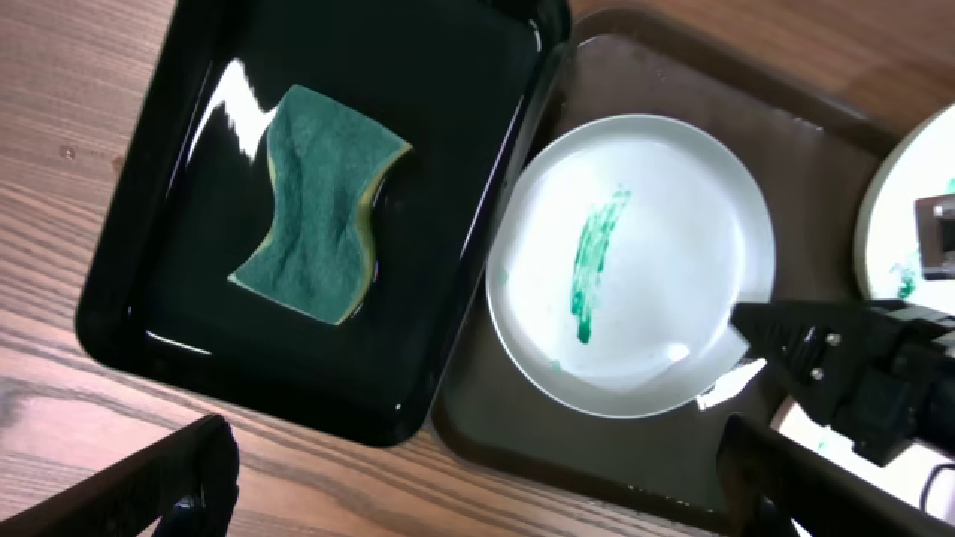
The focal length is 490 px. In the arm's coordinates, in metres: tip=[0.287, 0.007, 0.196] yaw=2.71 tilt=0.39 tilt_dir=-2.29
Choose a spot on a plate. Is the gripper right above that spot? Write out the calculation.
Plate: at (634, 246)
Spot straight below the gripper: (436, 297)
Gap right in the image ~ 0.125 m
Gap up in the image ~ 0.032 m
Image right, in the arm's axes = (cos(yaw), sin(yaw)) = (cos(2.71), sin(2.71)) = (-0.908, 0.418)
Image up, in the arm's axes = (-sin(yaw), cos(yaw)) = (-0.418, -0.908)
Move = gap right * image right + gap up * image up = 0.125 * (-0.908, 0.418) + 0.032 * (-0.418, -0.908) = (-0.127, 0.023) m
New position = tip + move = (0.287, 0.007) + (-0.127, 0.023) = (0.160, 0.030) m
Distance to move = sqrt((-0.127)**2 + 0.023**2) = 0.129 m
Lined up (within 0.02 m)? 0.129 >= 0.02, so no
